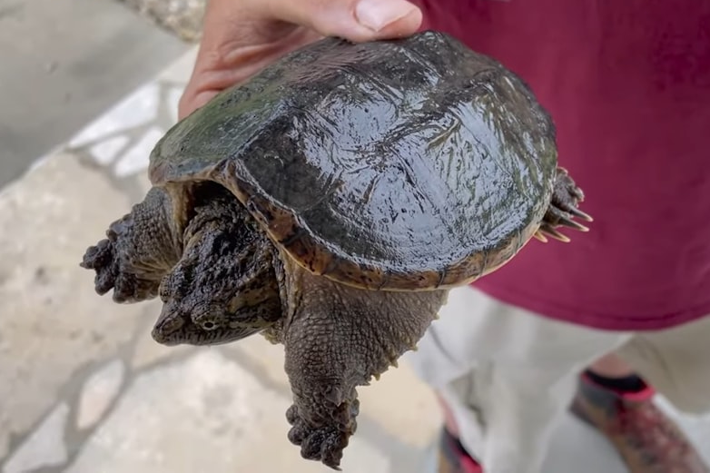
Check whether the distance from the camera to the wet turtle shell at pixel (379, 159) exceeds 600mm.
no
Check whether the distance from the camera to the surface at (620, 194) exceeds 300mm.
yes
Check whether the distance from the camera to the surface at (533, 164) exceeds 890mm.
no
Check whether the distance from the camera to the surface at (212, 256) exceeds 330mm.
yes
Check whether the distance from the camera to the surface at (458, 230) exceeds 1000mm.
no
